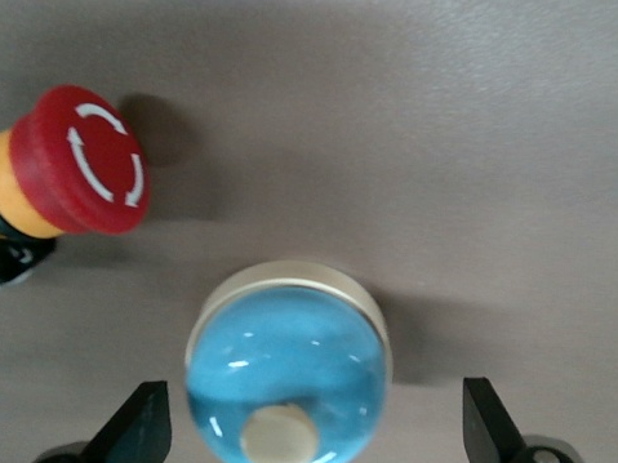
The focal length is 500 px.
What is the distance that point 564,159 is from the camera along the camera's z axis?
14.1 cm

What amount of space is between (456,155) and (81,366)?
0.458 ft

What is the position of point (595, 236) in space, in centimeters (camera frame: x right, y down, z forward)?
(9.0, 0.2, 14.9)

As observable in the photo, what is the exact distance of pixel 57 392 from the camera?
0.178 metres

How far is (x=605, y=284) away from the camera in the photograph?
0.507ft

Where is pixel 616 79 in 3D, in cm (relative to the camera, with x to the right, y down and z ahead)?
(8.7, -4.3, 13.2)

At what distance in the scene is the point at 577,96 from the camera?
0.441 ft

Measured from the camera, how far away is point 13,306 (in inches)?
6.56

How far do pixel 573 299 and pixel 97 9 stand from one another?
16.6 cm

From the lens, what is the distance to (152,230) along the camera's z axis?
0.156m

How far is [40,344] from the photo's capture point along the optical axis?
0.562 ft

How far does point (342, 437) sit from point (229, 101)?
9.8cm

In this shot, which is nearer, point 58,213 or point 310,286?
point 58,213

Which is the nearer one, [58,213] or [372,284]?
[58,213]

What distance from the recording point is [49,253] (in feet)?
0.506

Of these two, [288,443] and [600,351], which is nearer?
[288,443]

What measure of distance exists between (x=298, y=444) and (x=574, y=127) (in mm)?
117

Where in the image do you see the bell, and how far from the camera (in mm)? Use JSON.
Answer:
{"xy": [288, 379], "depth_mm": 133}
